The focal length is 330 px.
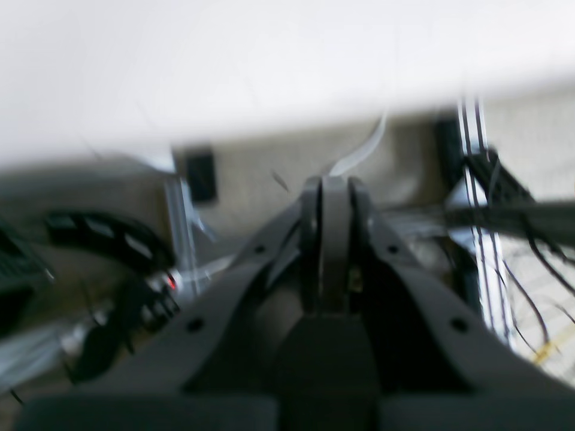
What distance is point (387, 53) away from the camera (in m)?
0.131

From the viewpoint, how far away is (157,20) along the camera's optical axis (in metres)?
0.162

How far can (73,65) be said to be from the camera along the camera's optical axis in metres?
0.179

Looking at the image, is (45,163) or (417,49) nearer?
(417,49)

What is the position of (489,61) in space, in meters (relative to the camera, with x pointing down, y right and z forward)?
(-0.061, 0.080, 0.120)

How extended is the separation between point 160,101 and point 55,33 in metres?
0.071

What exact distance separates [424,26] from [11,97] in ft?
0.697

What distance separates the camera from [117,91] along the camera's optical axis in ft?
0.562

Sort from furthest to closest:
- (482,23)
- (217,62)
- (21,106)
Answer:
1. (21,106)
2. (217,62)
3. (482,23)

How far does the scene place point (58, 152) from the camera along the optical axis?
185mm

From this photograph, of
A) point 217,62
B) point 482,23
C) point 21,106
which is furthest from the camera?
point 21,106

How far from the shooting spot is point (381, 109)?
13.3cm

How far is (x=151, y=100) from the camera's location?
0.542ft

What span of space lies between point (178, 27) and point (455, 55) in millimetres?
124

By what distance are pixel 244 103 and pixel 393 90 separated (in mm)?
66

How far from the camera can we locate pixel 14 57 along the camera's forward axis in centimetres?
19.1

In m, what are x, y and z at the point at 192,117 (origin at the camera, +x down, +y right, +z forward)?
(-0.046, -0.043, 0.159)

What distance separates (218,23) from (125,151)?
0.078 metres

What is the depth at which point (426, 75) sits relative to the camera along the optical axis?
127 mm

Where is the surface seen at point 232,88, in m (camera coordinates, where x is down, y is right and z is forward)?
(-0.057, -0.024, 0.152)

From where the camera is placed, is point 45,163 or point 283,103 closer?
point 283,103
